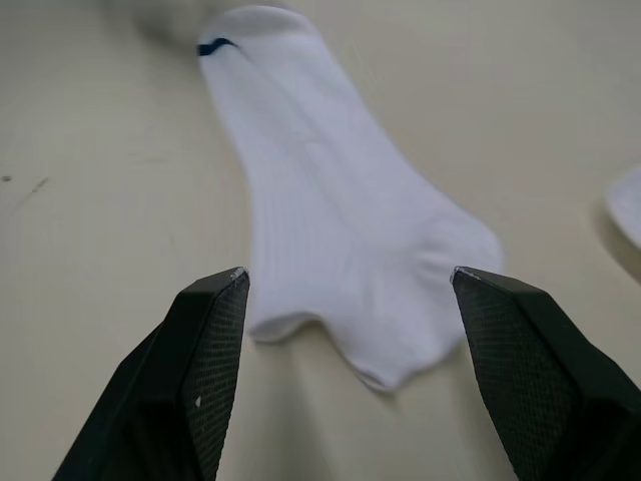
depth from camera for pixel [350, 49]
24.7 centimetres

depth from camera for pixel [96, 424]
5.8 centimetres

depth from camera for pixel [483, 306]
8.8 centimetres

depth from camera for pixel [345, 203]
17.6 centimetres

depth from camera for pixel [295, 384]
13.3 centimetres

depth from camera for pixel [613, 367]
6.0 centimetres

